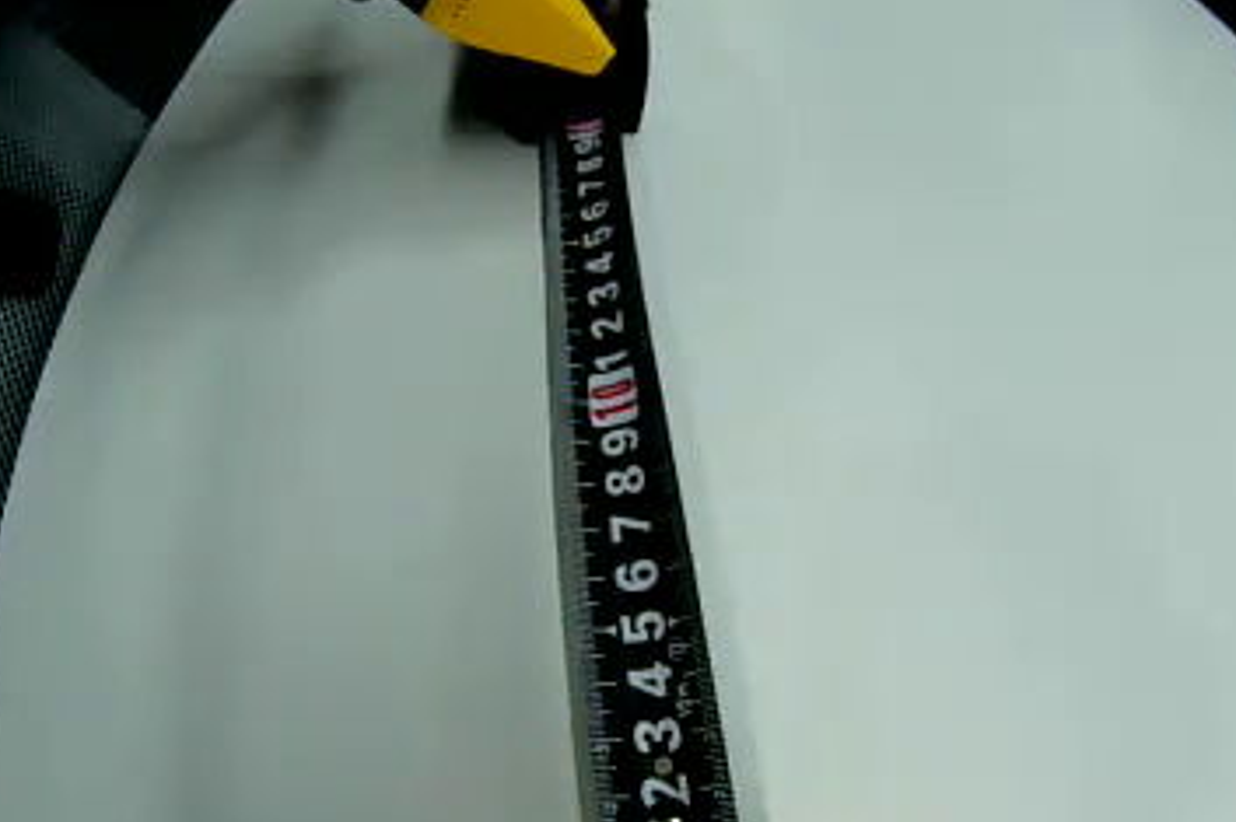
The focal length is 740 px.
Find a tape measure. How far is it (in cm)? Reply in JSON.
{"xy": [646, 704], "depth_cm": 11.6}
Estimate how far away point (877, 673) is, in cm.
13.9
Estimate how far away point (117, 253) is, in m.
0.20
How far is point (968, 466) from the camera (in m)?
0.16
